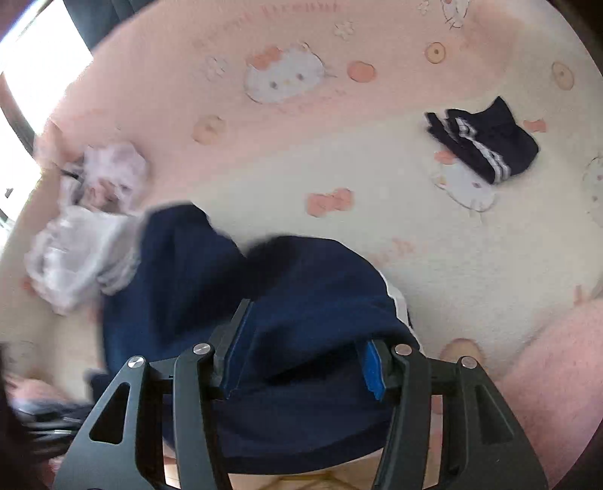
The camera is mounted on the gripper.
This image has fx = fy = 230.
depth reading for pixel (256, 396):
11.1 cm.
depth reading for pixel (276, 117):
37.6 cm.
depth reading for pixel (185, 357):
6.8 cm.
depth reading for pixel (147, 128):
40.4 cm.
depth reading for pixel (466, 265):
16.9 cm.
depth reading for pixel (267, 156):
32.7 cm.
